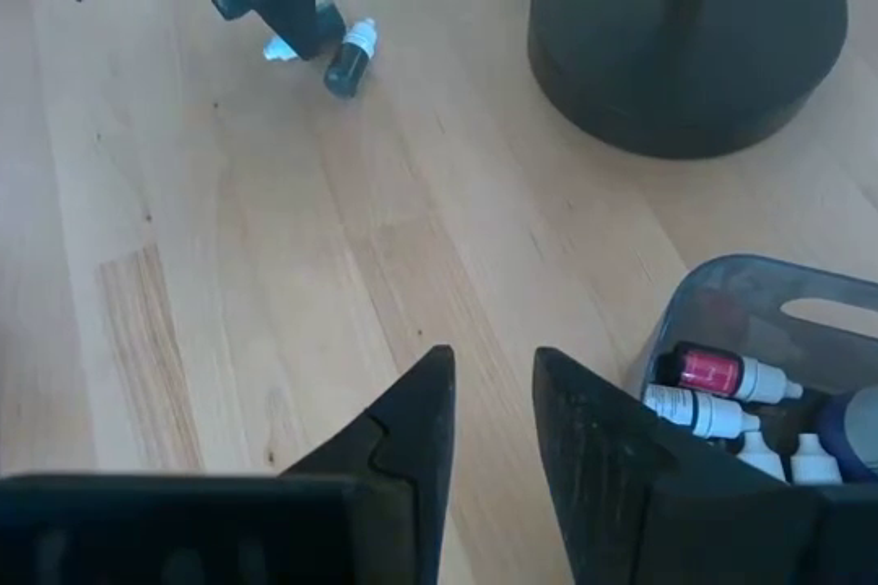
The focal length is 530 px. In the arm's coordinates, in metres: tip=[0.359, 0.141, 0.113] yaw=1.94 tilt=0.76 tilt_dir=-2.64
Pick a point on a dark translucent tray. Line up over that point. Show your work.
Dark translucent tray: pixel (771, 317)
Going straight down, the gripper lands at: (506, 446)
Offset right in the image ≈ 0.094 m
Offset up in the image ≈ 0.036 m
Image right, in the arm's axes = (cos(yaw), sin(yaw)) = (cos(1.94), sin(1.94)) = (-0.361, 0.933)
Image up, in the arm's axes = (-sin(yaw), cos(yaw)) = (-0.933, -0.361)
Move = offset right × image right + offset up × image up = 0.094 × (-0.361, 0.933) + 0.036 × (-0.933, -0.361) = (-0.068, 0.075) m
New position = tip + move = (0.359, 0.141) + (-0.068, 0.075) = (0.291, 0.216) m
Length of the move = √((-0.068)² + 0.075²) = 0.101 m
Lined up to begin with (within 0.02 m)? 0.101 ≥ 0.02, so no
